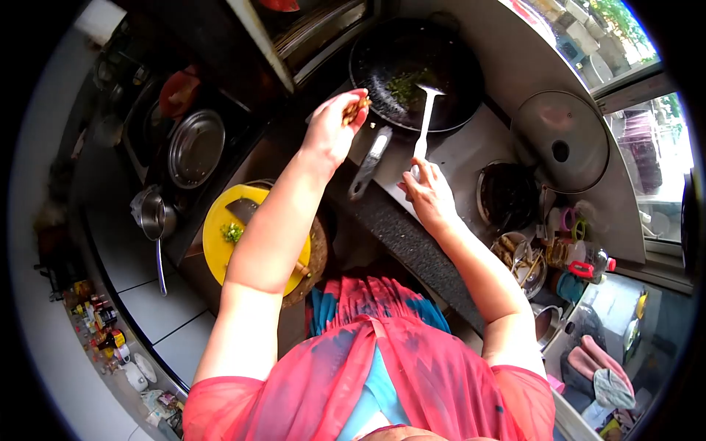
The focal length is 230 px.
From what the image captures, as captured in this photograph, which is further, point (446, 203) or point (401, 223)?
point (401, 223)

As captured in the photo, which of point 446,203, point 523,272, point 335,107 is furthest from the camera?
point 523,272

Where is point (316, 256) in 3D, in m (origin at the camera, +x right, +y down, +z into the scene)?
(-0.108, 0.087, 0.624)

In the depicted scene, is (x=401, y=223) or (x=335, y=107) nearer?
(x=335, y=107)

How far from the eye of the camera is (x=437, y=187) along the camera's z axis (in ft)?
1.192

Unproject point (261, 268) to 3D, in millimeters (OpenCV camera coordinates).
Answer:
(-121, 56, 274)

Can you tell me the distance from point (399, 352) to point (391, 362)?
0.017 metres

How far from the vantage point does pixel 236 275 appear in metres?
0.268

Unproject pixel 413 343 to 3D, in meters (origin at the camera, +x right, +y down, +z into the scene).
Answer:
(0.074, 0.148, 0.250)

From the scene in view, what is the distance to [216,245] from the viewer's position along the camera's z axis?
0.612 meters

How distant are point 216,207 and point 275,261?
46.0 cm

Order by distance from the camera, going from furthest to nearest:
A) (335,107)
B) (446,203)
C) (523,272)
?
(523,272)
(446,203)
(335,107)

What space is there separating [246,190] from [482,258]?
24.05 inches

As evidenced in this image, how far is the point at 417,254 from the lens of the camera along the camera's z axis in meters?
0.592

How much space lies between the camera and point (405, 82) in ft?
1.627

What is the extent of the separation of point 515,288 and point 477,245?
4.10 inches

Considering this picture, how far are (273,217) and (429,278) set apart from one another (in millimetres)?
476

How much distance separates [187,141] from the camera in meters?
0.501

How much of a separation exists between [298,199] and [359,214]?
332 mm

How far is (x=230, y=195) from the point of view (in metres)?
0.599

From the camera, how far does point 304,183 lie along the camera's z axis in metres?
0.273

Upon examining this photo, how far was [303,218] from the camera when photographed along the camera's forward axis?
296 millimetres
